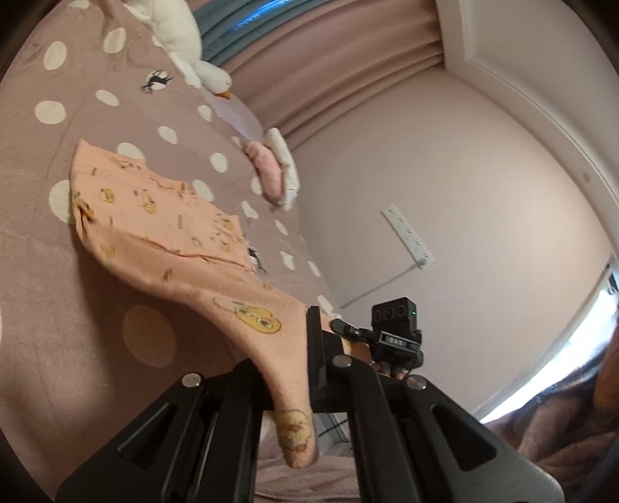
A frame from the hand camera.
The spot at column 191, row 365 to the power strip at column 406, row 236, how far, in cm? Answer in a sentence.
The distance of the spot at column 191, row 365 from the power strip at column 406, row 236 is about 127.6 cm.
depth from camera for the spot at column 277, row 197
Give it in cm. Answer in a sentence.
The distance from the camera to the spot at column 277, row 197 is 85.1 cm.
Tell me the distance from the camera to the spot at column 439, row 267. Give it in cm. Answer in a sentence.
In this image, the depth of the spot at column 439, row 267 is roughly 116.5 cm.
